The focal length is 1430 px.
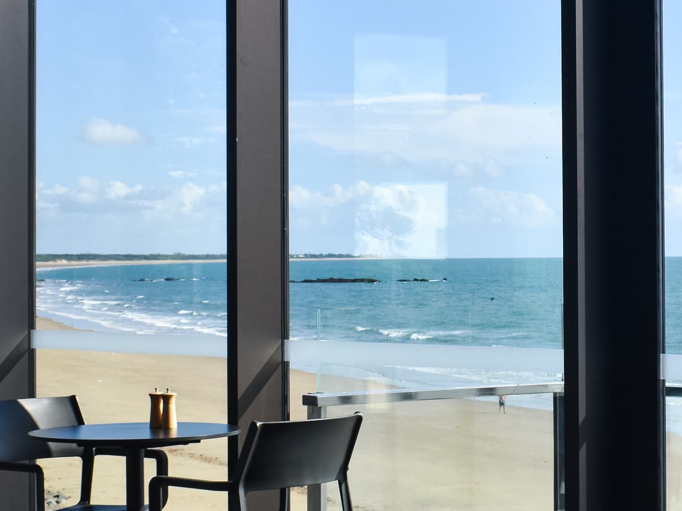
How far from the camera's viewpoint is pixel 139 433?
5.13 m

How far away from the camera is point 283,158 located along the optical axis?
578 centimetres

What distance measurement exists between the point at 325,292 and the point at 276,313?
0.21 metres

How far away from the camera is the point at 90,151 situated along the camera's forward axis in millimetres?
6650

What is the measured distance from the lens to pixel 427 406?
17.6 ft

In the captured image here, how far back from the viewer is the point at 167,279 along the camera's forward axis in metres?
6.48

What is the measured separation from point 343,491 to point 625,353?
1087 millimetres

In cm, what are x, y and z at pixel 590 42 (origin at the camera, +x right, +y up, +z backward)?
(82, 70, -468)

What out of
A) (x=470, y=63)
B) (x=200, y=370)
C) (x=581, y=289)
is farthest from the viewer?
(x=200, y=370)

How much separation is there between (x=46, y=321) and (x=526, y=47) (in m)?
2.55

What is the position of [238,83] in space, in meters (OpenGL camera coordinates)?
(-0.39, 0.66, -5.63)

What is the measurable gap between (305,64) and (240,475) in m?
1.98

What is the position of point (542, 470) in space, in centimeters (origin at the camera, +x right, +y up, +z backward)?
(72, -76, -503)

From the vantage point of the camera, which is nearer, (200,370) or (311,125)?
(311,125)

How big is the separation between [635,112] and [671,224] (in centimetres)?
39

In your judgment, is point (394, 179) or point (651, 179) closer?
point (651, 179)

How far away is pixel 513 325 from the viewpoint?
5.12 m

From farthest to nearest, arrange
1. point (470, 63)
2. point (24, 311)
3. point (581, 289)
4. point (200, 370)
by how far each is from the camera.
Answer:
1. point (200, 370)
2. point (24, 311)
3. point (470, 63)
4. point (581, 289)

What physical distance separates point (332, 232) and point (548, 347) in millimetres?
1193

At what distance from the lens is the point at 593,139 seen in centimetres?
468

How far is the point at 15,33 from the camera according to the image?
258 inches

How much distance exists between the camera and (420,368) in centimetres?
533

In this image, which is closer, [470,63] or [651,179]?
[651,179]
